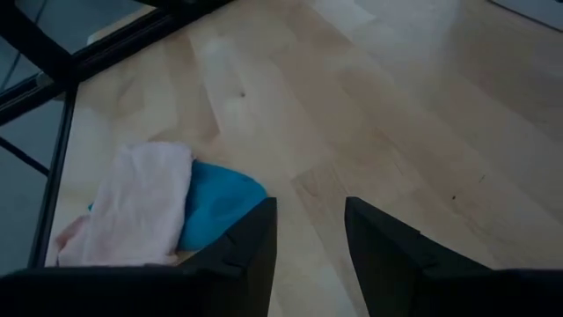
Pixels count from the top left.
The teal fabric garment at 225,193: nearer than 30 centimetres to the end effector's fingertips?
yes
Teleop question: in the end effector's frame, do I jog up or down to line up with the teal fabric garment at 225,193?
down
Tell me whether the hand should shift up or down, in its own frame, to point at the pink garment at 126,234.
down
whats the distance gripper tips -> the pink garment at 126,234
197 millimetres
